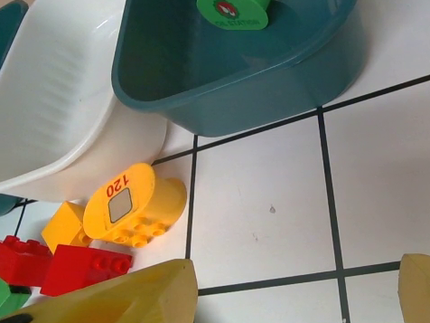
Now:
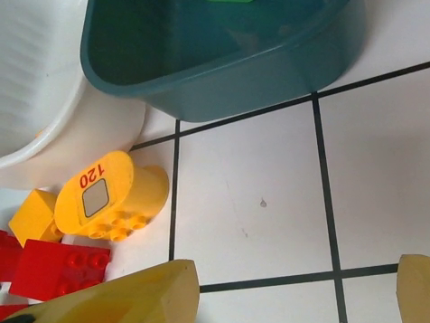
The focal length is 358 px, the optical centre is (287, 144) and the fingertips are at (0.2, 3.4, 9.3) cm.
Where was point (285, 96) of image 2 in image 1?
[293, 111]
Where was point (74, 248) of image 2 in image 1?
[99, 252]
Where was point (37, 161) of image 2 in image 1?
[69, 173]
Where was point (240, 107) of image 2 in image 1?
[252, 122]
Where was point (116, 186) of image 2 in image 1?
[139, 194]
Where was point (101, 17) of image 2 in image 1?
[130, 43]
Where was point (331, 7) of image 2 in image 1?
[329, 28]
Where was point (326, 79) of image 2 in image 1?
[330, 94]
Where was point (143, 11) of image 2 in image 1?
[166, 39]
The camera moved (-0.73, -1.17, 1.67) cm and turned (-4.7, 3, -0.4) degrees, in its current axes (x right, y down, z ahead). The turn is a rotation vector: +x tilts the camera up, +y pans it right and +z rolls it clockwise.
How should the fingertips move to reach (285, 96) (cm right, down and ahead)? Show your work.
Match in image 1: (293, 111)
Lens distortion: small
Corrected for the turn = (293, 111) rotated by (4.7, -3, 0.4) degrees = (275, 81)
Shift in y = 81 - 96 = -15 px
Pixels from centre = 81 - 144 = -63 px
Depth = (focal length × move down - pixels from centre × move ahead) / shift = (358 × (-1.17) - (-63) × 1.67) / (-15) = (-418.86 - (-105.21)) / (-15) = -313.65 / (-15) = 20.9 cm
Right of the camera = (x - centre x) × depth / focal length = (285 - 287) × 20.9 / 358 = -0.1 cm
Down from the camera = (y - centre y) × depth / focal length = (96 - 144) × 20.9 / 358 = -2.8 cm
Offset = (right, down, depth) - fingertips = (-0.1, -2.8, 20.9) - (0.2, 3.4, 9.3) = (-0.3, -6.2, 11.6) cm
Would the fingertips close on that exact spot? no
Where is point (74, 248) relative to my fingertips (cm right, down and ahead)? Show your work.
Match in image 1: (99, 252)
Lens distortion: small
Corrected for the turn = (99, 252) rotated by (4.7, -3, 0.4) degrees = (78, 222)
Shift in y = 222 - 248 = -26 px
Pixels from centre = 222 - 144 = 78 px
Depth = (focal length × move down - pixels from centre × move ahead) / shift = (358 × (-1.17) - 78 × 1.67) / (-26) = (-418.86 - 130.26) / (-26) = -549.12 / (-26) = 21.1 cm
Right of the camera ≈ -12.7 cm
Down from the camera ≈ 6.2 cm
Offset = (right, down, depth) - fingertips = (-12.7, 6.2, 21.1) - (0.2, 3.4, 9.3) = (-12.9, 2.8, 11.8) cm
Would the fingertips close on that exact spot? no
